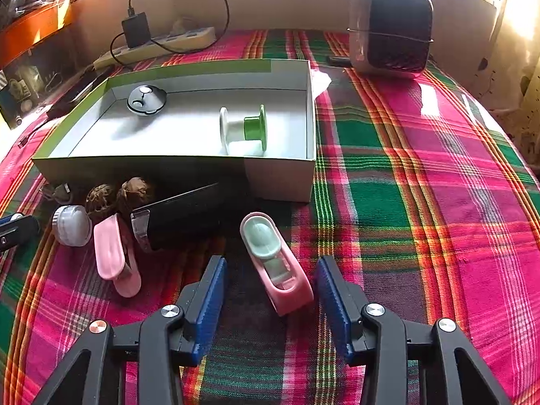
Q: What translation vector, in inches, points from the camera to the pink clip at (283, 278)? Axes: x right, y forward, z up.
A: (0.2, 4.2, -1.4)
